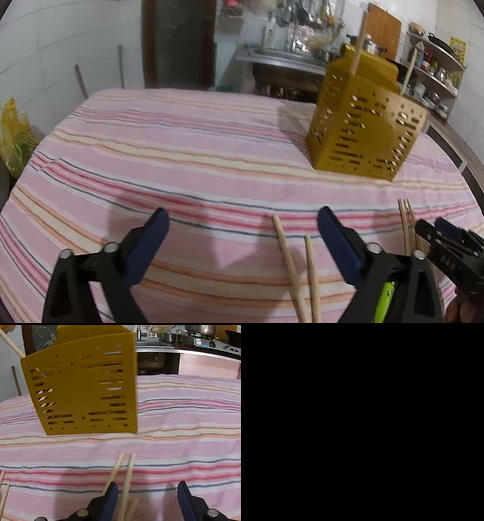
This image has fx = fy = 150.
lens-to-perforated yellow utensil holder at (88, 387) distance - 18cm
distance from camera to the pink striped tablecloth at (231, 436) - 17cm
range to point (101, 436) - 20cm
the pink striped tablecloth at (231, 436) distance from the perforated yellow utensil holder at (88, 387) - 21cm
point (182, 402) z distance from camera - 25cm
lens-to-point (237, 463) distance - 13cm
